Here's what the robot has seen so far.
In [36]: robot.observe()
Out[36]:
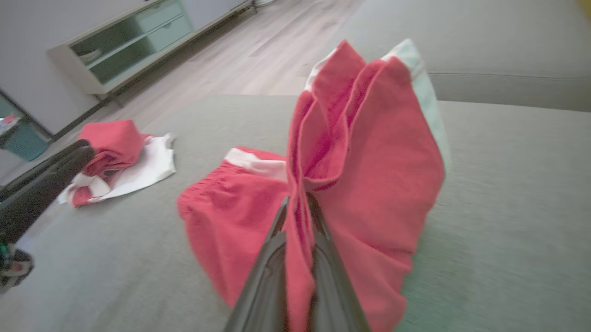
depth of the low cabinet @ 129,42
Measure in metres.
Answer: 1.702 m
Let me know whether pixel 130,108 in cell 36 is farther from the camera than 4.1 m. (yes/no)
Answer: no
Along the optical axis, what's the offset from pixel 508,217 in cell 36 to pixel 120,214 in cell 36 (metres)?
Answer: 0.140 m
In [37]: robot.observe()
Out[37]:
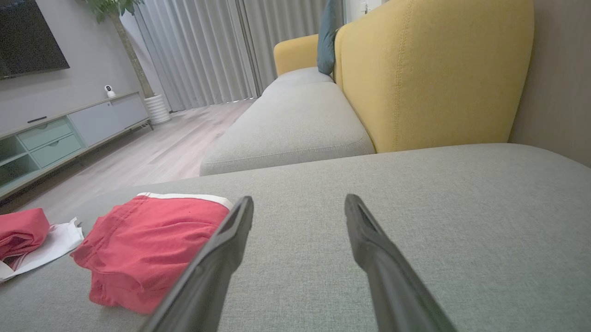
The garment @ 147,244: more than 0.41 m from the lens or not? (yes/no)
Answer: no
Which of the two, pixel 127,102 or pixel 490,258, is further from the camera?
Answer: pixel 127,102
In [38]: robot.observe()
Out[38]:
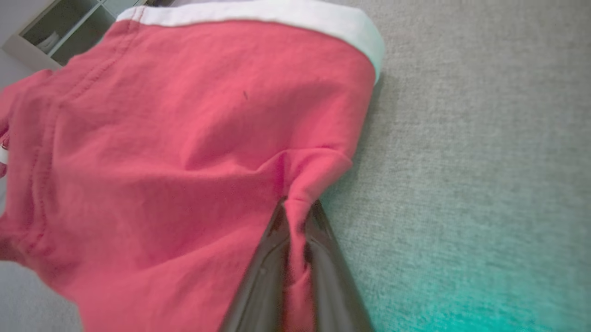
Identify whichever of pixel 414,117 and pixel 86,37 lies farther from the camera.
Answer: pixel 86,37
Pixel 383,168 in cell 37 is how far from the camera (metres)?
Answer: 0.410 m
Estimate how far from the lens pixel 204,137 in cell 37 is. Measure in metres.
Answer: 2.199 m
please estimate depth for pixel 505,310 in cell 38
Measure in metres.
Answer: 0.061 m
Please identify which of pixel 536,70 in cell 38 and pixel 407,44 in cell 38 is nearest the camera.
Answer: pixel 536,70 in cell 38
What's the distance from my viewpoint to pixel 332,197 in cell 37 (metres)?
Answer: 0.352 m
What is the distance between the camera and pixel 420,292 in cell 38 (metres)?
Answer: 0.071 m
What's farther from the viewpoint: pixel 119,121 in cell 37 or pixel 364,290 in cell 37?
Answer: pixel 119,121 in cell 37
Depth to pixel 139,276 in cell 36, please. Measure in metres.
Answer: 0.235 m
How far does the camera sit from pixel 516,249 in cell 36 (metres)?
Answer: 0.152 m
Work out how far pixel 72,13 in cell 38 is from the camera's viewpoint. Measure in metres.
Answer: 1.443 m
